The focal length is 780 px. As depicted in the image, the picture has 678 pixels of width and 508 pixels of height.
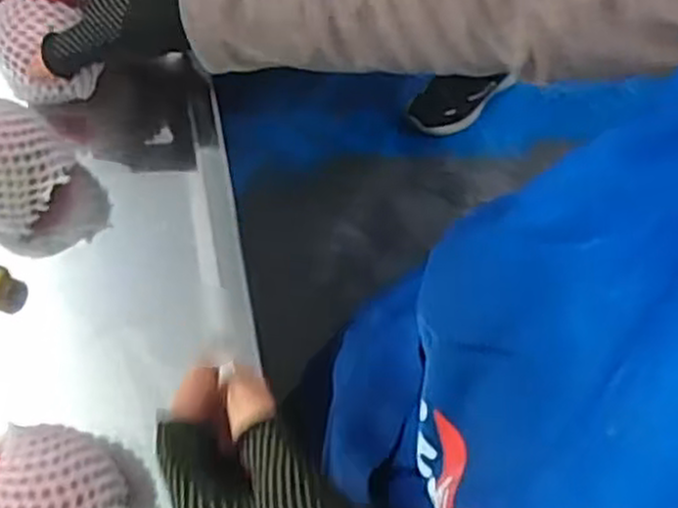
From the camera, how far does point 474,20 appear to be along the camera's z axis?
0.429 metres

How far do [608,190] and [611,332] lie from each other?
0.139 feet

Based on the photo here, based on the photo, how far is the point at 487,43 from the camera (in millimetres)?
440

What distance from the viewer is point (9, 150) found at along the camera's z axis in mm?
456

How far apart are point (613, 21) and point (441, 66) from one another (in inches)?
4.41

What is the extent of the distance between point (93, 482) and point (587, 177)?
11.94 inches

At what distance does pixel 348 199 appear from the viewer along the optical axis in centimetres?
140.7

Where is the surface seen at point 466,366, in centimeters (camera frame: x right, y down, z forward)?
(4.4, 4.0, 30.3)

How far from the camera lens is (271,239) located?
1411 millimetres

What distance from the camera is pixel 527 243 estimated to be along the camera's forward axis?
0.908 feet

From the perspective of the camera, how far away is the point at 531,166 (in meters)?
1.510

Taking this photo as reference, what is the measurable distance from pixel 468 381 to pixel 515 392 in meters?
0.022

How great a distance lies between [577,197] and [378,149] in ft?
3.964

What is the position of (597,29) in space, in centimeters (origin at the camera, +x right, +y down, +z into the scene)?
(12.0, -10.7, 38.4)

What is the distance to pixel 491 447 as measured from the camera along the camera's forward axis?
29.0cm

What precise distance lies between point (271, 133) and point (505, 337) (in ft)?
3.738

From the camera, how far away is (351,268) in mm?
1450

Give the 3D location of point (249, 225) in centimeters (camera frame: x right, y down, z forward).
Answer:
(-16.1, -5.3, 139.7)
